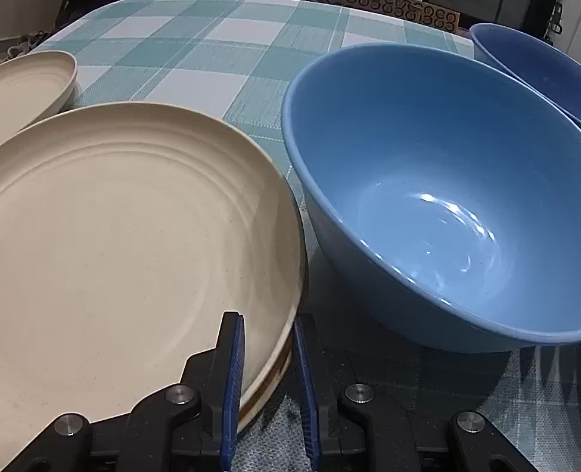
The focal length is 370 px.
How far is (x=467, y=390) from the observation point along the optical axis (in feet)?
0.500

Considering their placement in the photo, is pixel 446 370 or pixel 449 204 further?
pixel 449 204

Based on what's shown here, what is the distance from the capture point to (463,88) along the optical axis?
0.605ft

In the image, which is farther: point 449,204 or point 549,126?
point 449,204

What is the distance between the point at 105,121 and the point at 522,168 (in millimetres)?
248

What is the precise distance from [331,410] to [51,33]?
1615mm

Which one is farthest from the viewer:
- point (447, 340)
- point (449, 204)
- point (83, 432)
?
point (449, 204)

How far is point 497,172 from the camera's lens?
19.3 centimetres

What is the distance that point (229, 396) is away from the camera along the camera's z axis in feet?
0.257

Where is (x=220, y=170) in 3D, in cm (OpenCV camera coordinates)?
(-3.7, -3.5, 18.8)

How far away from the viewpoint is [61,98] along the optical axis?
238mm

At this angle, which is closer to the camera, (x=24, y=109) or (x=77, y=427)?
(x=77, y=427)

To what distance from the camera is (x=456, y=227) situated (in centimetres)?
20.0

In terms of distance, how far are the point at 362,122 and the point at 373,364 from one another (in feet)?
0.405

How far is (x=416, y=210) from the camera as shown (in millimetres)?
206

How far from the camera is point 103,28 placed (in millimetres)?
391

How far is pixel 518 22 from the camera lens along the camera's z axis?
1.382 meters

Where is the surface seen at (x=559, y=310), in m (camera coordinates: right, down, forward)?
(0.115, 0.031, 0.122)

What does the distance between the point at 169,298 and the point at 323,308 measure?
7.3 cm

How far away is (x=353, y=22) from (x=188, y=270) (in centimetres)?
40.9

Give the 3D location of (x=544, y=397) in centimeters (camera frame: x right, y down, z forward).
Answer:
(13.9, 8.6, 14.9)

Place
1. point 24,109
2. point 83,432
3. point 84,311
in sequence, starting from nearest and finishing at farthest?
point 83,432 → point 84,311 → point 24,109

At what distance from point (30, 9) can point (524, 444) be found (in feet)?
6.906
